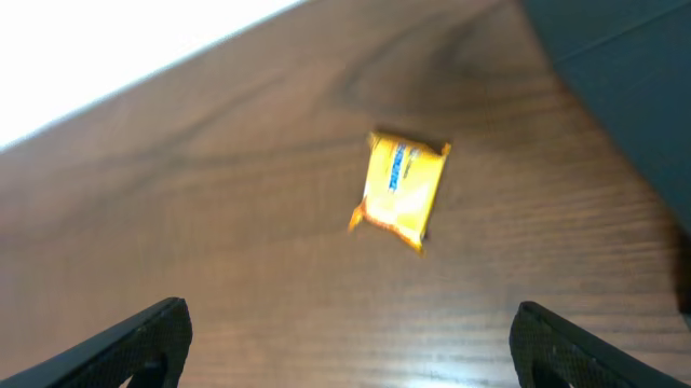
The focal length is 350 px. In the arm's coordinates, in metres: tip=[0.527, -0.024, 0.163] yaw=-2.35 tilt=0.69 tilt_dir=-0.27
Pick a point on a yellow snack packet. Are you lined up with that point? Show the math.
Yellow snack packet: at (406, 165)
Where the gripper would land if it went straight down: (433, 271)
Gap right in the picture ~ -0.012 m
Gap up in the picture ~ 0.071 m
Picture right, in the arm's axes = (cos(yaw), sin(yaw)) = (cos(-2.35), sin(-2.35)) = (-0.703, -0.711)
Picture up, in the arm's axes = (-sin(yaw), cos(yaw)) = (0.711, -0.703)
Move = gap right * picture right + gap up * picture up = -0.012 * (-0.703, -0.711) + 0.071 * (0.711, -0.703) = (0.059, -0.041) m
New position = tip + move = (0.527, -0.024) + (0.059, -0.041) = (0.586, -0.065) m
Length of the move = sqrt(0.059**2 + (-0.041)**2) = 0.072 m
Lined up (within 0.02 m)? 0.072 >= 0.02, so no
